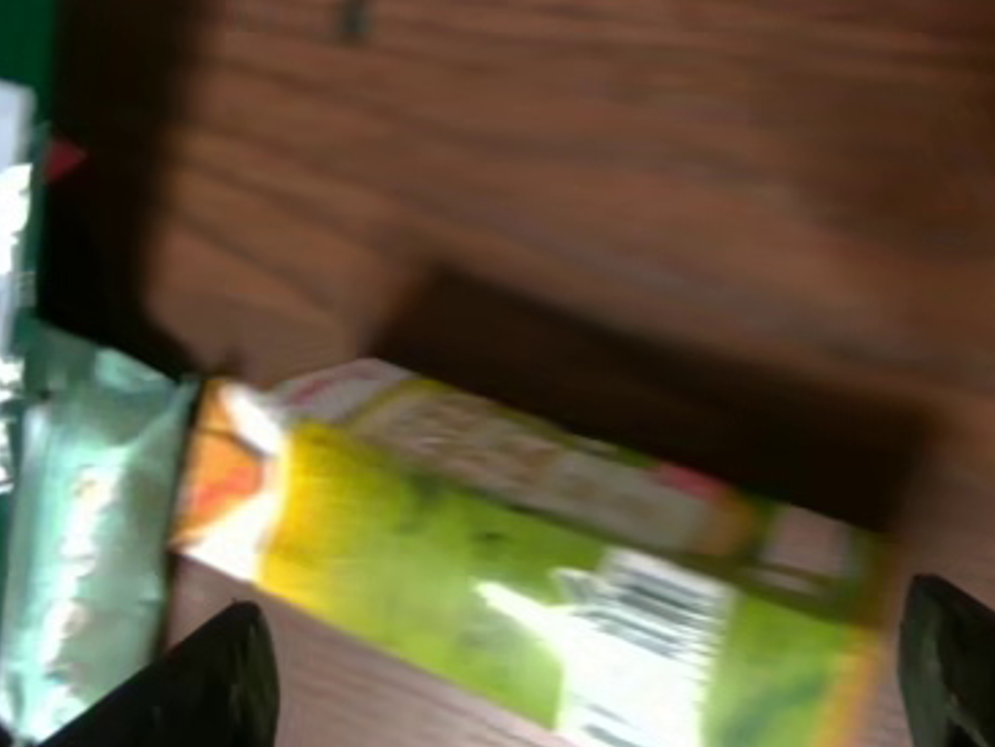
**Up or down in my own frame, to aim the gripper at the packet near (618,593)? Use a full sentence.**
In the tool frame, the vertical direction toward the packet near (618,593) is down.

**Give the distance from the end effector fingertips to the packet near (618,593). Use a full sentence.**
The gap between the jaw tips and the packet near (618,593) is about 2.1 inches.

